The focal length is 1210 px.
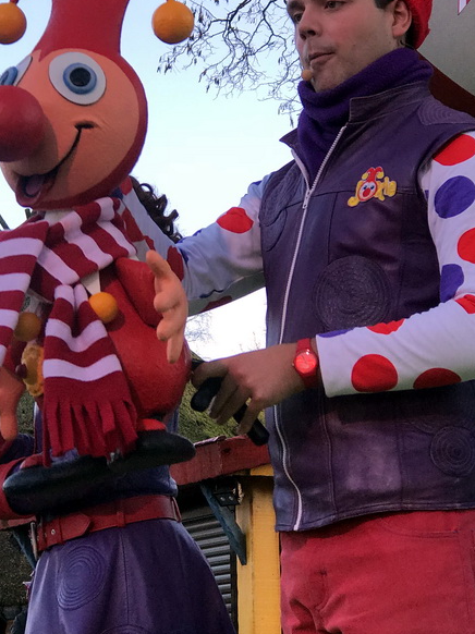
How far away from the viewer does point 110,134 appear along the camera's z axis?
6.81 feet

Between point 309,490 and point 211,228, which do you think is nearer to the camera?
point 309,490

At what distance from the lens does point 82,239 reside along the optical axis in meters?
2.07

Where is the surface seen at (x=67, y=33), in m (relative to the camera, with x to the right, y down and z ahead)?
(-0.30, -0.50, 2.12)

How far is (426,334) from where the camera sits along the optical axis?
170 centimetres

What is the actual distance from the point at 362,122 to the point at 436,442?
56 centimetres

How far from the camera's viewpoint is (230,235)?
219cm

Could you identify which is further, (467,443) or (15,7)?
(15,7)

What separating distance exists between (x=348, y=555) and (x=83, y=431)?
451 millimetres

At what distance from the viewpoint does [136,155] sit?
214cm

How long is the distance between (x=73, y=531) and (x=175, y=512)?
22 cm

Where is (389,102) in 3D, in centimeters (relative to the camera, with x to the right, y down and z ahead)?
(25, -35, 200)

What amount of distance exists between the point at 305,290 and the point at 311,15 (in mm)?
461

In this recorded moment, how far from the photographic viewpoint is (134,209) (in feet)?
7.69

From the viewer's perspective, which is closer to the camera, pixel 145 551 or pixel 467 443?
pixel 467 443

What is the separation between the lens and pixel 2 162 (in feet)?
6.80

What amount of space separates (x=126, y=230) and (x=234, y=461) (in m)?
4.32

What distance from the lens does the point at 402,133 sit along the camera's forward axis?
6.34 ft

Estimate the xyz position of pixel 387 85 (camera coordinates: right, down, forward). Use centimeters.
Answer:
(25, -38, 200)

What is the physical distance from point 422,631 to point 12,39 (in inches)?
47.9

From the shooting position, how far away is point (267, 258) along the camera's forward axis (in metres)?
2.13
